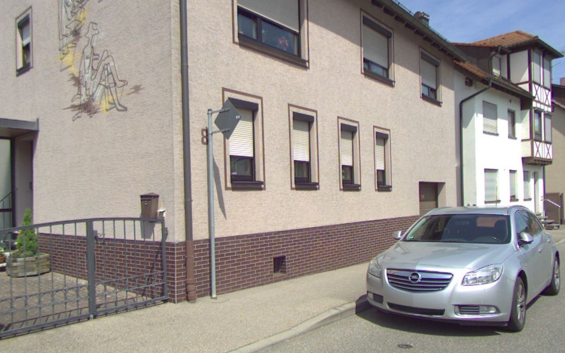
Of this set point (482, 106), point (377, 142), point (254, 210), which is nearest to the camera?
point (254, 210)

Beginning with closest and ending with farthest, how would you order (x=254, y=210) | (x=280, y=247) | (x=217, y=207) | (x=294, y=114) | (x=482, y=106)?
(x=217, y=207), (x=254, y=210), (x=280, y=247), (x=294, y=114), (x=482, y=106)

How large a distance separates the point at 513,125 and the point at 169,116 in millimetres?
21119

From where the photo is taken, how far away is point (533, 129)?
2292 cm

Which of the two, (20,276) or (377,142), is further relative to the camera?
(377,142)

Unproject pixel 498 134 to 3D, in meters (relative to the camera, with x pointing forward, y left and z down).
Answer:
(20.69, -9.54, -1.77)

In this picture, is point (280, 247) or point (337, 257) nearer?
point (280, 247)

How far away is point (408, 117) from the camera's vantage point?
13.0 meters

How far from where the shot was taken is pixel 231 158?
759 cm

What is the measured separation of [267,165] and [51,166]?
15.0 feet

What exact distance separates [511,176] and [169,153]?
19742 millimetres

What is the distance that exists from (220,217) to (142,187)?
4.25ft

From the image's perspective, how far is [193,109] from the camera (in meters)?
6.48

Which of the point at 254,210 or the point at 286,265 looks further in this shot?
the point at 286,265

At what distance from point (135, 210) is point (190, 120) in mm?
1699

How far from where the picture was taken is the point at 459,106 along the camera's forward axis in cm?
1961

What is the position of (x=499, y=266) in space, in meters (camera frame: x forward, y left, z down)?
(5.32, -2.51, 1.02)

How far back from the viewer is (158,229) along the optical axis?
631cm

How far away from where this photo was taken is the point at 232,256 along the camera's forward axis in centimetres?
696

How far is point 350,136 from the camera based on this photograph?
34.5 ft

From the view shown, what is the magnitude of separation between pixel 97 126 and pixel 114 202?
1.43 metres

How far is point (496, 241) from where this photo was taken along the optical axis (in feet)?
20.2

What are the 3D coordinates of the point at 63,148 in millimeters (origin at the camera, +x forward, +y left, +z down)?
(8221, 4351, -542)
